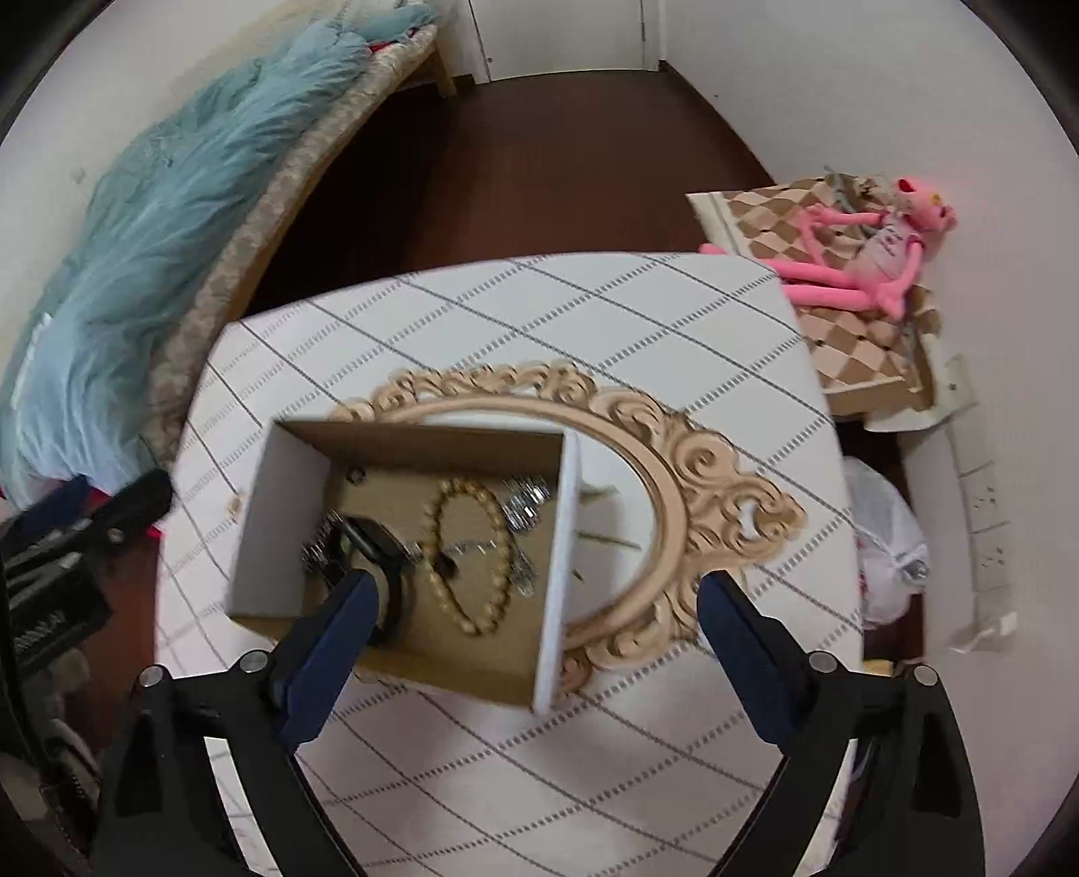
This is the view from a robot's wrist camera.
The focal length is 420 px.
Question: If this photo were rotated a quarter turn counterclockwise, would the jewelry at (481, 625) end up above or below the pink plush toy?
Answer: below

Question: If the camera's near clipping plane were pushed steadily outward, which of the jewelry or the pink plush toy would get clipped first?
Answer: the jewelry

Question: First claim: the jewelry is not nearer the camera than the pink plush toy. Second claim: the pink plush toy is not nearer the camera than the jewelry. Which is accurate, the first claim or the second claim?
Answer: the second claim

